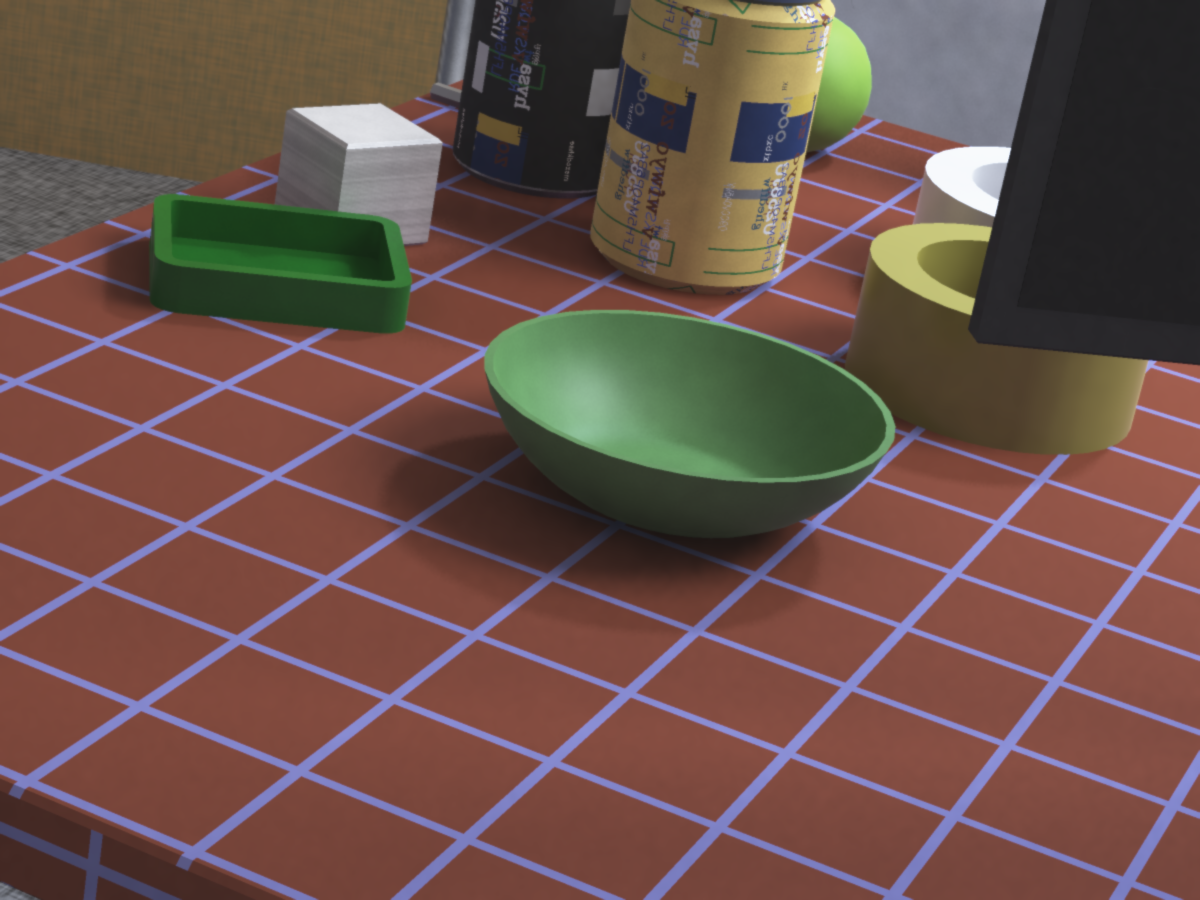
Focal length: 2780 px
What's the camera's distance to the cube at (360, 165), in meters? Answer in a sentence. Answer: From where the picture was taken, the cube at (360, 165) is about 1.079 m away.
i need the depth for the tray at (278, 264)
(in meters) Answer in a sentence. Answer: Looking through the camera, the tray at (278, 264) is about 1.060 m away.
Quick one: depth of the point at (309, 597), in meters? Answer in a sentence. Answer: The estimated depth of the point at (309, 597) from the camera is 0.823 m.
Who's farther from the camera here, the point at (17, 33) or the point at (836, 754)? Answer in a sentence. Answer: Of the point at (17, 33) and the point at (836, 754), the one sitting further away is the point at (17, 33).
